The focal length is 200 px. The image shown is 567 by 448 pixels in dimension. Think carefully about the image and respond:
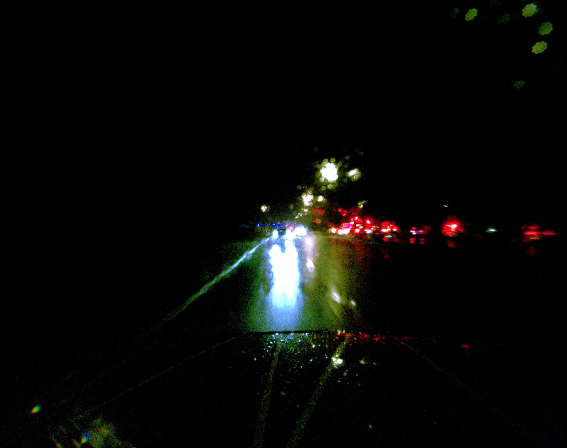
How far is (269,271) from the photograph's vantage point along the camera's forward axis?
8.08 meters

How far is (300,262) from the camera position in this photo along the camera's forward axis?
32.4 ft

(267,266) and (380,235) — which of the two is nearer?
(267,266)

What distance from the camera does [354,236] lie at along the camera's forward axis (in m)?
31.2

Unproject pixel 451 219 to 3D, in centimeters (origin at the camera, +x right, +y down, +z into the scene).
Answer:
(4365, -127, 5371)

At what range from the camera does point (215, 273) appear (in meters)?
6.88

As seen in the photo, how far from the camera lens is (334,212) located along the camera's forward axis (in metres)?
52.6

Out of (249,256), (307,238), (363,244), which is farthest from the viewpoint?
(307,238)

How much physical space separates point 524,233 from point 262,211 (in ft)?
171

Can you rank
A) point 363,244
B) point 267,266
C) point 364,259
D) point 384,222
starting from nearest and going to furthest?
point 267,266, point 364,259, point 363,244, point 384,222

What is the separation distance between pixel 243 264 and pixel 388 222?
182 feet

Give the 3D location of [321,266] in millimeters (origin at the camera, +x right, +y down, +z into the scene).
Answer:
(1626, 1824, 8695)

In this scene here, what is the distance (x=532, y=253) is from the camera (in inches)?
438

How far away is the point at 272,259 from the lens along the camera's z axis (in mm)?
11148

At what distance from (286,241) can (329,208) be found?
32.9 meters

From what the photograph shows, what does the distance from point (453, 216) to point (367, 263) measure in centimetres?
5335

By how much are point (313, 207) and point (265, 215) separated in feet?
54.3

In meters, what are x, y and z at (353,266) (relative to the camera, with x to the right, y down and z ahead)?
(2.95, 1.79, 8.65)

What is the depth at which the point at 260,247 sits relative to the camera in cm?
1820

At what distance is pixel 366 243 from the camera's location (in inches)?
760

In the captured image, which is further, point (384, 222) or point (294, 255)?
point (384, 222)

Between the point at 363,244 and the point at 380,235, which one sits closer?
the point at 363,244

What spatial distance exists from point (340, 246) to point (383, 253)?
15.8 feet
